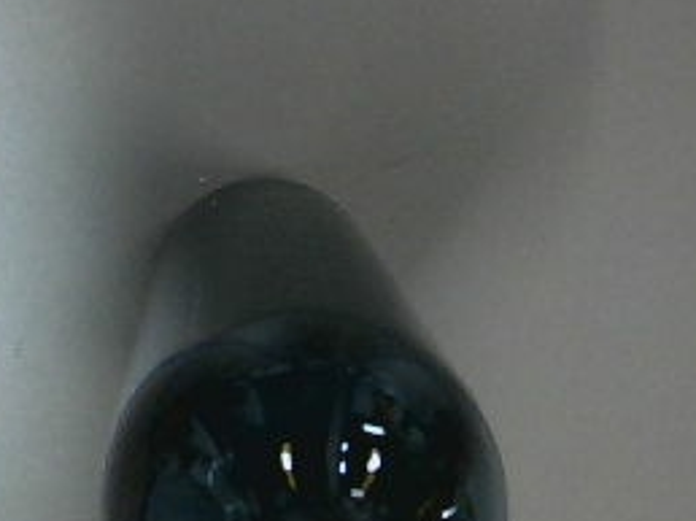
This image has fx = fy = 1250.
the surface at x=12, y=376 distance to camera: 14 inches
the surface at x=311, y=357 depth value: 8 inches
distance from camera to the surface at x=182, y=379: 8 inches
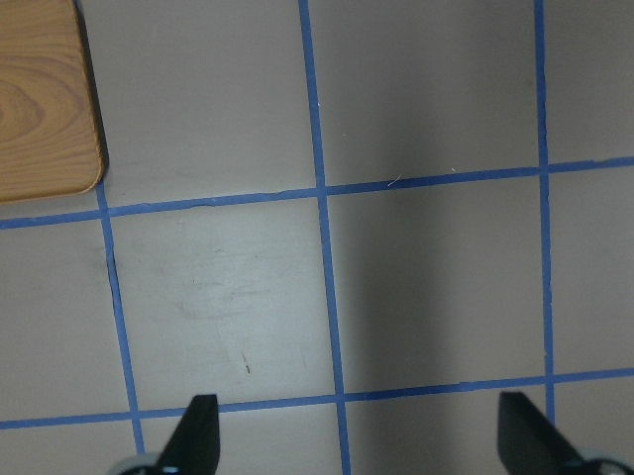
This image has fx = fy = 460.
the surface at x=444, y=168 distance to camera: 19 inches
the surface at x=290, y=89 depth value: 19 inches
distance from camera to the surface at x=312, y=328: 20 inches
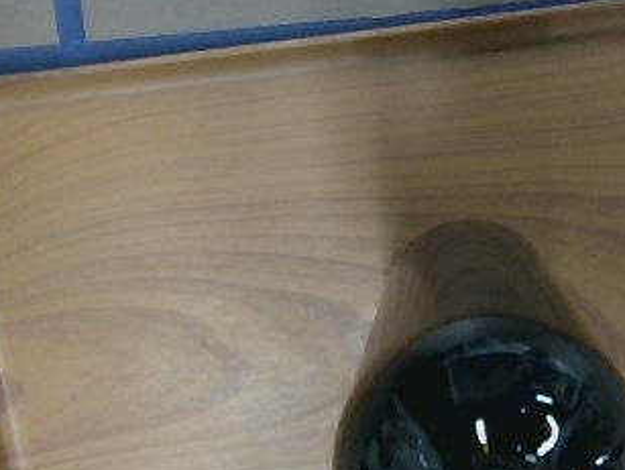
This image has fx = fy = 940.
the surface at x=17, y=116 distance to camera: 15 inches
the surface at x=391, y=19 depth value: 14 inches
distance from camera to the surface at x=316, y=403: 14 inches
